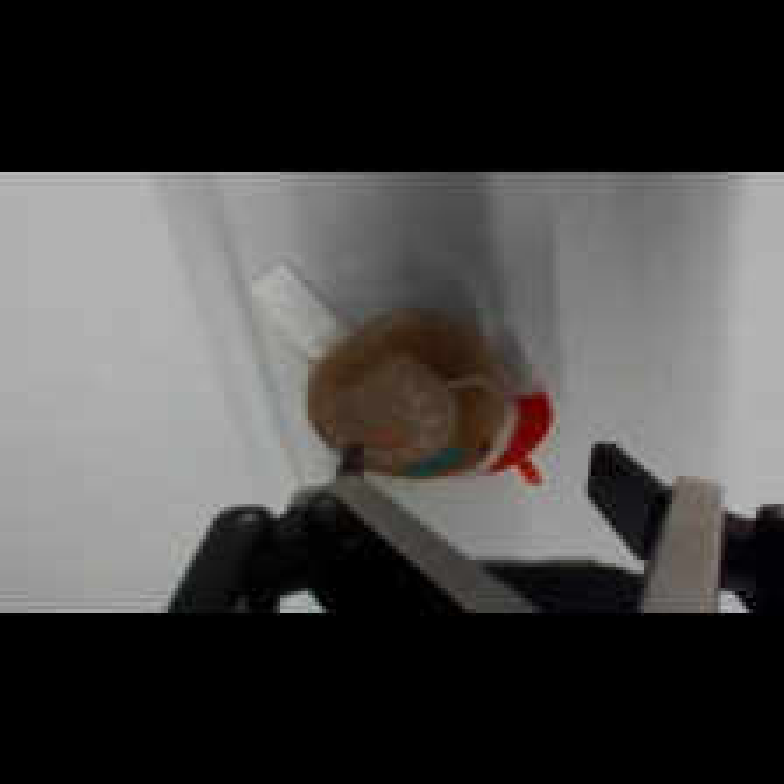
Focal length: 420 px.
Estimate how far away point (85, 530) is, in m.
0.32
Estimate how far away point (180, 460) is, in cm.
30.2
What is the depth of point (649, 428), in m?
0.28
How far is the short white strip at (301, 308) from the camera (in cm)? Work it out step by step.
True size ~ 2.9 cm
Opposite edges: (282, 326), (316, 296)
Size in the image = sqrt((316 - 282)**2 + (326 - 296)**2) = 45 px
Depth = focal length * true size / size in the image = 420 * 2.9 / 45 = 27.1 cm
